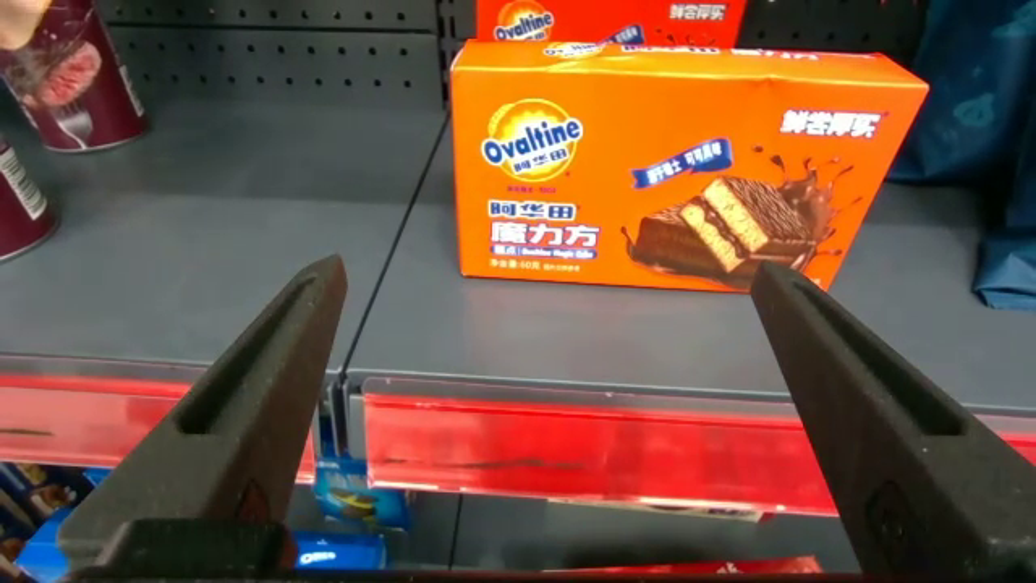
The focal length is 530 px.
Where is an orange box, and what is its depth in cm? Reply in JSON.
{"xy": [680, 162], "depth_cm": 23.6}
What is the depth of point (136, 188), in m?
0.336
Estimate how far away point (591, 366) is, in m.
0.230
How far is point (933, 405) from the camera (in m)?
0.080
